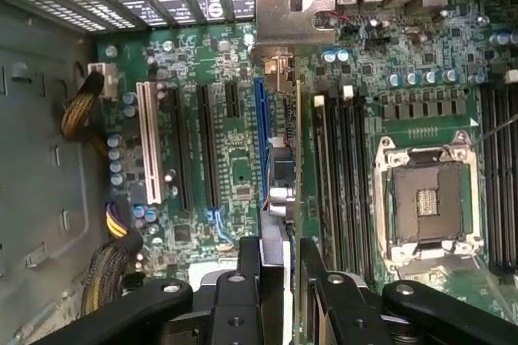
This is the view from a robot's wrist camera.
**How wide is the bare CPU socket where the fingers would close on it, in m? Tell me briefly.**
The true width of the bare CPU socket is 0.076m.

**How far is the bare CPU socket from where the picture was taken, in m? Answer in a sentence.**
The z-distance from the camera to the bare CPU socket is 0.287m.

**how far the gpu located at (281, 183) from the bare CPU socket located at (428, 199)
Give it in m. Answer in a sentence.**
The bare CPU socket lies at a distance from the gpu of about 0.189m.

